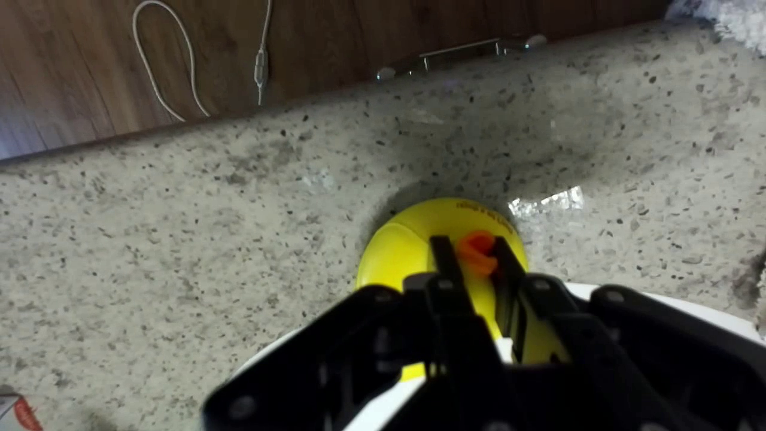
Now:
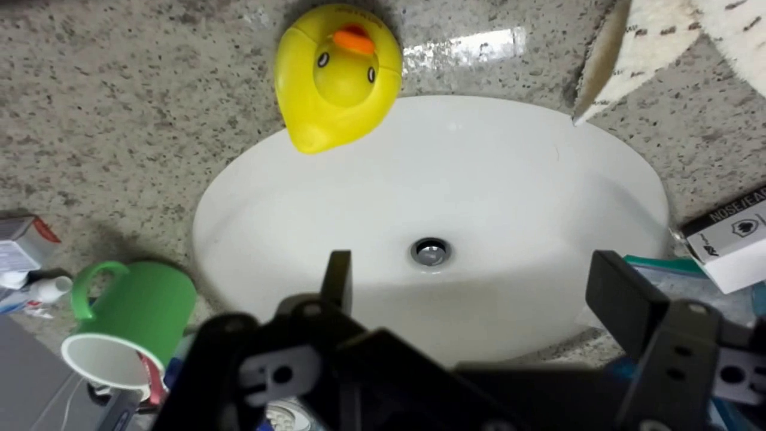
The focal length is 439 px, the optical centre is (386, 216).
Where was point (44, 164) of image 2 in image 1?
[43, 335]
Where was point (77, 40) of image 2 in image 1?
[106, 199]
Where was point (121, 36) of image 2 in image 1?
[156, 196]
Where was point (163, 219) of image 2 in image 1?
[169, 413]
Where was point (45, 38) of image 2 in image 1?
[72, 195]
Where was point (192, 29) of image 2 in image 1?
[239, 191]
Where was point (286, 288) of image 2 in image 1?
out of view
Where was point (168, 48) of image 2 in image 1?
[208, 211]
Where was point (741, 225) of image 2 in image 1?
out of view
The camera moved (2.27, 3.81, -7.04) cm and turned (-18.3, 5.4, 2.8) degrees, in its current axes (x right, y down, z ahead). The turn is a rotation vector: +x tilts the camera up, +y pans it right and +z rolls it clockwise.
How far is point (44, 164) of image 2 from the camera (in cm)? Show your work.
Same point in image 1: (43, 335)
Lens distortion: small
Corrected for the turn = (43, 335) rotated by (18.3, -5.4, -2.8) degrees = (-9, 214)
Disparity in x = -9 − 44 = -53 px
Pixels from centre = -9 − 386 = -395 px
Depth = (focal length × move right − pixels from centre × move ahead) ÷ disparity = (439 × 2.27 − (-395) × (-7.04)) ÷ (-53) = (996.53 − 2780.8) ÷ (-53) = -1784.27 ÷ (-53) = 33.7 cm
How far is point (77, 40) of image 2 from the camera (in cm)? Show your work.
Same point in image 1: (106, 199)
Lens distortion: small
Corrected for the turn = (106, 199) rotated by (18.3, -5.4, -2.8) degrees = (18, 62)
Disparity in x = 18 − 77 = -59 px
Pixels from centre = 18 − 386 = -368 px
Depth = (focal length × move right − pixels from centre × move ahead) ÷ disparity = (439 × 2.27 − (-368) × (-7.04)) ÷ (-59) = (996.53 − 2590.72) ÷ (-59) = -1594.19 ÷ (-59) = 27.0 cm
